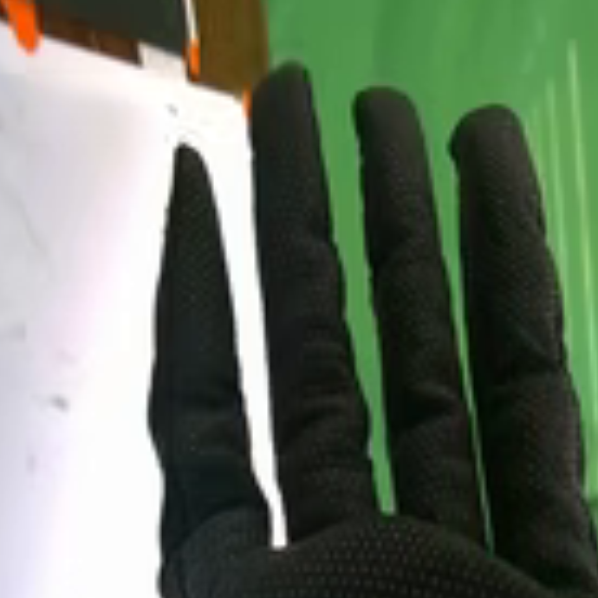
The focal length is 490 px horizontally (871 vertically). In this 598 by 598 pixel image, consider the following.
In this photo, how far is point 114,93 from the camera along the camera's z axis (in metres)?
0.274

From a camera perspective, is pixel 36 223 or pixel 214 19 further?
pixel 214 19

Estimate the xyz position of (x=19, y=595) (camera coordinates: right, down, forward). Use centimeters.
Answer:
(-10.7, 6.5, 20.5)

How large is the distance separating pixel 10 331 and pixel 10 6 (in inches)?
3.00

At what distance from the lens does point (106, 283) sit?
0.834ft

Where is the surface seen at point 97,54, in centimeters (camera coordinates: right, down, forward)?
(-9.8, -6.8, 26.7)

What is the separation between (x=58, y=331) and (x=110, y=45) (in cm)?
9.4

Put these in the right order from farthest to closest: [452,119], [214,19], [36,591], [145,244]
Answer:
[452,119] → [214,19] → [145,244] → [36,591]

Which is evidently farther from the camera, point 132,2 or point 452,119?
point 452,119

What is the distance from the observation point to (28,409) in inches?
8.50

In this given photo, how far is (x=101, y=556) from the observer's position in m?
0.236

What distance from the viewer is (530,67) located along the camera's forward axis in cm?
112.4

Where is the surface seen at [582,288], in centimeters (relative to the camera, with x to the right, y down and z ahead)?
(69.9, -1.8, 111.6)

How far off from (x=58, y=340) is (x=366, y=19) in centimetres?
113.2

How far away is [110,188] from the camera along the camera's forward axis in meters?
0.262

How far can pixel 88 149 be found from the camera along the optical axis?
0.254 metres

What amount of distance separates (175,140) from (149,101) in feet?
0.074

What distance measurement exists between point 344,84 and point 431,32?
0.760 ft

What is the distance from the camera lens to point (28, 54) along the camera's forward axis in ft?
0.756

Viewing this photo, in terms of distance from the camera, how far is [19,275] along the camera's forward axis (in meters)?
0.218

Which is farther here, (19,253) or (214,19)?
(214,19)

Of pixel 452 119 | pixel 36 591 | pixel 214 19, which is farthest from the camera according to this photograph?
pixel 452 119

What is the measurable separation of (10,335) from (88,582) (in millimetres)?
68
